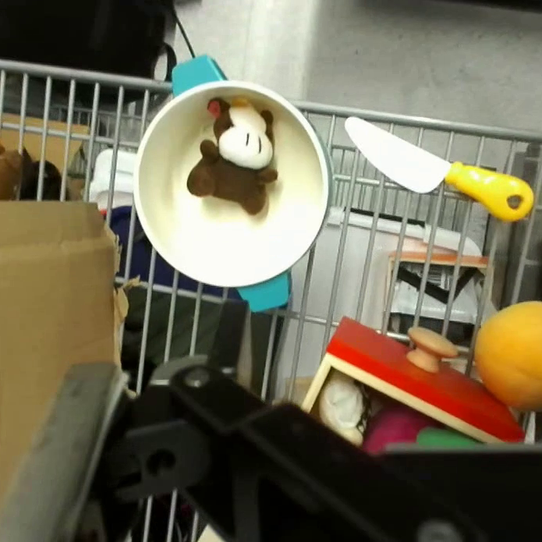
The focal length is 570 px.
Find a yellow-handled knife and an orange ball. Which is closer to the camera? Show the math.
Yellow-handled knife: pixel (409, 164), depth ≈ 38.3 cm
Orange ball: pixel (522, 379), depth ≈ 33.4 cm
Comparison: 33.4 < 38.3
Closer to the camera: orange ball
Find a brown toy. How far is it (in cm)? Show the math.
Pixel: (232, 174)
Edge pixels: (200, 144), (271, 163)
Apparent size = √((271 − 200)² + (163 − 144)²) = 73 px
Physical size ≈ 4.7 cm
Depth = focal length × physical size / apparent size = 570 × 4.7 / 73 = 36.7 cm
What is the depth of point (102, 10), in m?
0.964
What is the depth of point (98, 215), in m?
0.428
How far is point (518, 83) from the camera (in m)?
1.045
